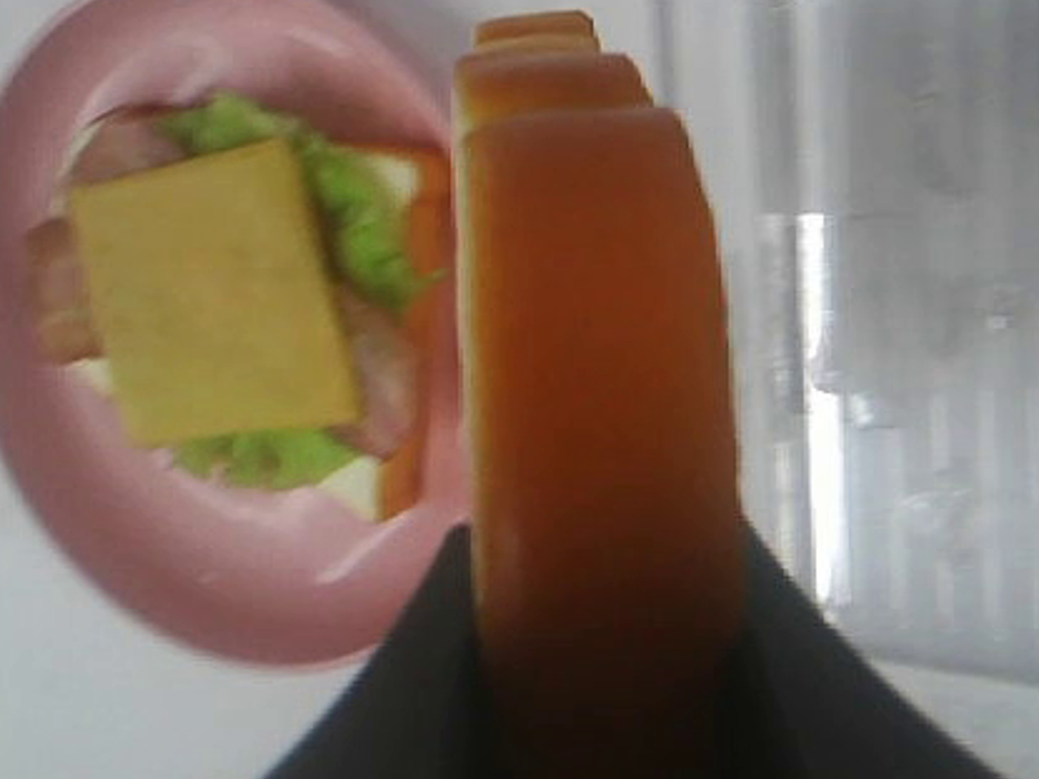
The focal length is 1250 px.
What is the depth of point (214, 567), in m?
0.399
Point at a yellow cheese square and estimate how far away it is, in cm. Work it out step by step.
Location: (204, 251)
Edges: (178, 162), (245, 430)
Apparent size = sqrt((245 - 178)^2 + (430 - 162)^2) = 276 px
Actual size: about 7.8 cm
Depth = focal length * actual size / apparent size = 1250 * 7.8 / 276 = 35.3 cm
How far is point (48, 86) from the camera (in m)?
0.388
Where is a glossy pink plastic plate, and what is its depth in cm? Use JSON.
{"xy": [259, 577], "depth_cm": 39.4}
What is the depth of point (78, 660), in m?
0.445
